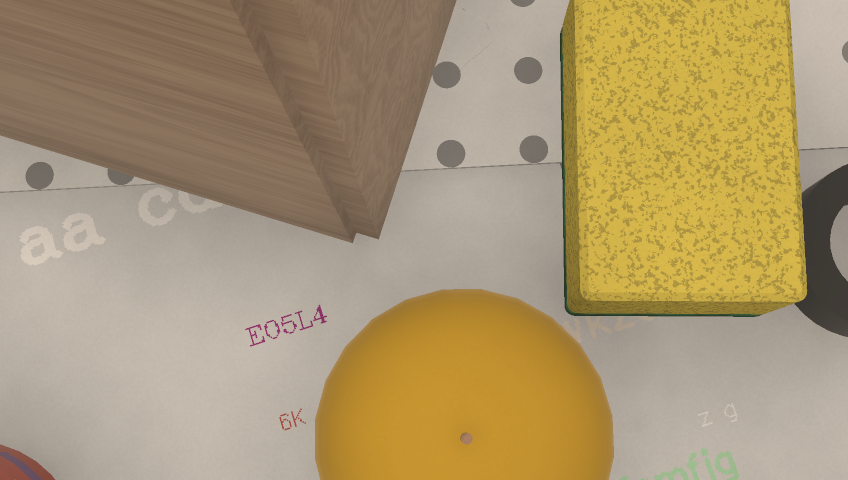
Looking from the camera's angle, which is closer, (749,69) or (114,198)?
(749,69)

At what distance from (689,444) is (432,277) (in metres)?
0.091

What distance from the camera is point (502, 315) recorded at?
0.250m

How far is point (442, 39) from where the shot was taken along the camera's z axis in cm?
32.1

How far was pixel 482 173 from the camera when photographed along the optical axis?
0.318 m

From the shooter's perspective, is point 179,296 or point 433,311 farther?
point 179,296

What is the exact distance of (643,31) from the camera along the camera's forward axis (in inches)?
11.08

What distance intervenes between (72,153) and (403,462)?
5.94 inches

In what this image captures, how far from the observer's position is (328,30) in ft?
0.539

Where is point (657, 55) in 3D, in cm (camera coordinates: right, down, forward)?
(6.4, -5.1, 28.0)

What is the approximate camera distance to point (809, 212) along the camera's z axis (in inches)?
11.58

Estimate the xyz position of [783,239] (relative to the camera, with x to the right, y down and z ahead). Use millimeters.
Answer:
(96, 0, 270)

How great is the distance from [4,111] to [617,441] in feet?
0.649

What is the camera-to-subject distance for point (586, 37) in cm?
28.1

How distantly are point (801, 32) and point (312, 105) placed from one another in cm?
19.9

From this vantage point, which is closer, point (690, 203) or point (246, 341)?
point (690, 203)

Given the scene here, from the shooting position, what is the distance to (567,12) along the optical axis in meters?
0.302
